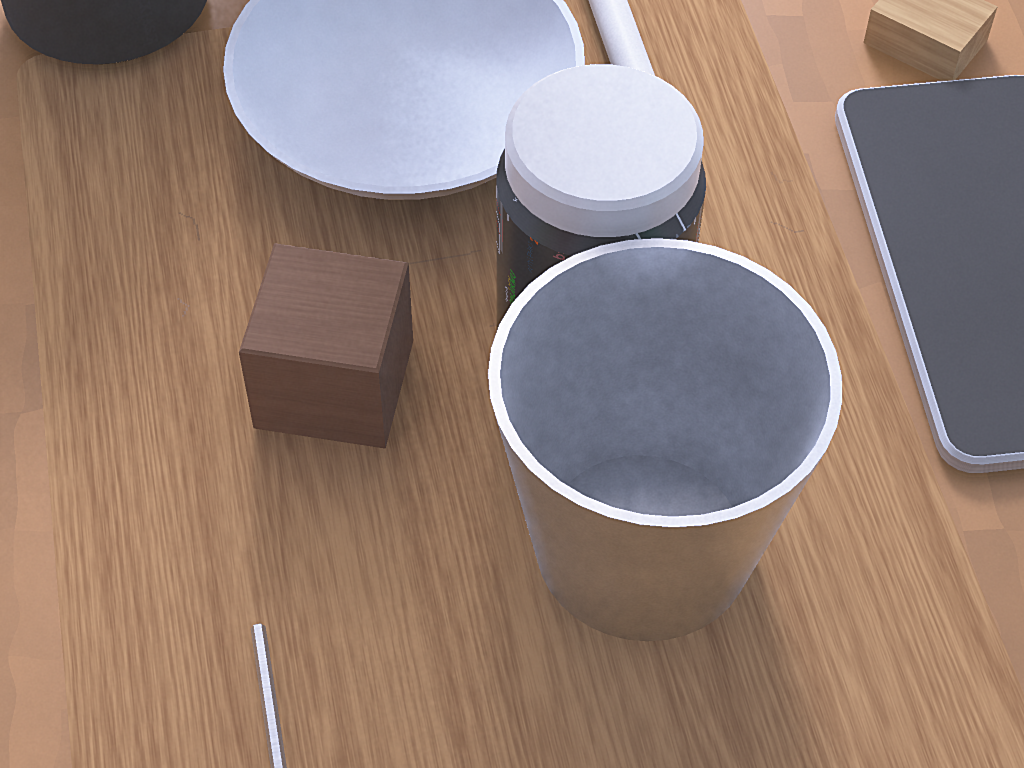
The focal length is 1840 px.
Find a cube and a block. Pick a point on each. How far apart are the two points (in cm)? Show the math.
Cube: at (328, 345), depth: about 54.0 cm
Block: at (931, 33), depth: about 65.2 cm
Difference across the image: about 23.2 cm
Depth difference = 65.2 - 54.0 = 11.2 cm
Straight-line distance = sqrt(difference across the image^2 + depth difference^2) = sqrt(23.2^2 + 11.2^2) = 25.8 cm
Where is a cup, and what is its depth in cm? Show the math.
Location: (659, 426)
Opposite edges: (545, 582), (742, 256)
Size in the image = sqrt((742 - 545)^2 + (582 - 256)^2) = 381 px
Real size: about 11.0 cm
Depth = focal length * real size / size in the image = 1840 * 11.0 / 381 = 53.1 cm
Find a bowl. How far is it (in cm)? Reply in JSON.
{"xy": [392, 86], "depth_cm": 65.3}
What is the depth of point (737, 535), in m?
0.47
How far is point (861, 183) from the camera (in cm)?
62.4
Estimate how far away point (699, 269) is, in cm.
50.7
